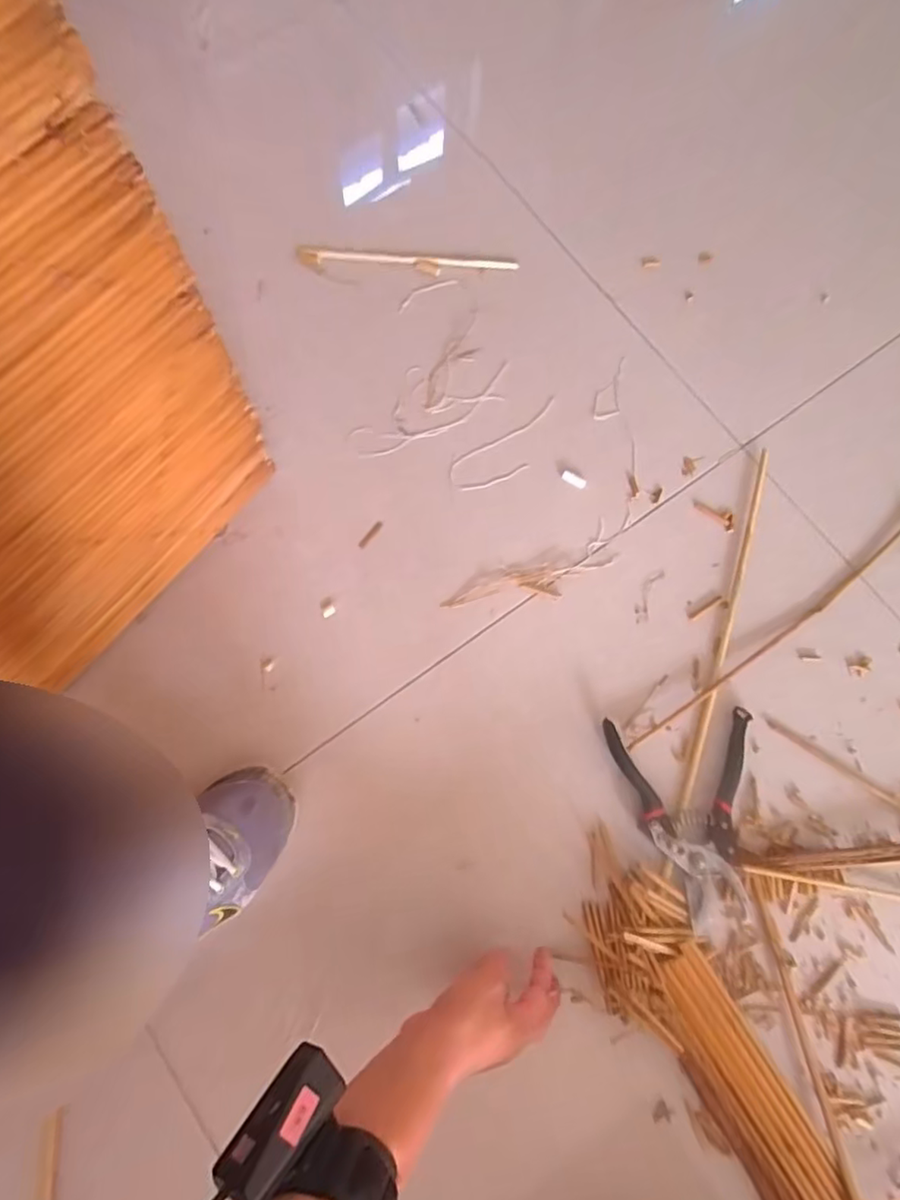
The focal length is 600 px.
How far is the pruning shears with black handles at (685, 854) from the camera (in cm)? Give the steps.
Edge pixels: (733, 714), (747, 918)
Actual size ≈ 19.2 cm
Apparent size = √((747 - 733)² + (918 - 714)²) = 204 px
Distance = focal length × actual size / apparent size = 600 × 19.2 / 204 = 56.5 cm
